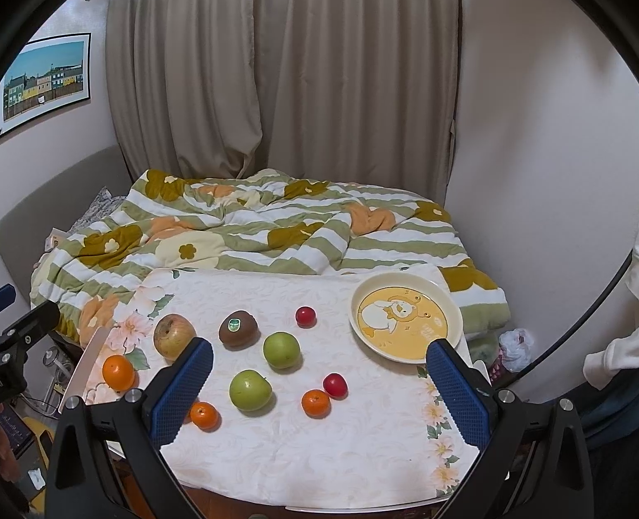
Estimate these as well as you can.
Question: Estimate depth: the cream plate. [inches]
Answer: 15.7 in

Question: Of the surface at <337, 300> and the surface at <454, 182>, which lies nearer to the camera?
Answer: the surface at <337, 300>

Question: Tell which is farther away: the surface at <377, 94> or the surface at <472, 343>.
Answer: the surface at <377, 94>

Question: What distance is the floral tablecloth at <318, 454> from the camera at, in inches?
Answer: 9.5 in

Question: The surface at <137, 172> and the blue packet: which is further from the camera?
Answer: This photo doesn't show any blue packet.

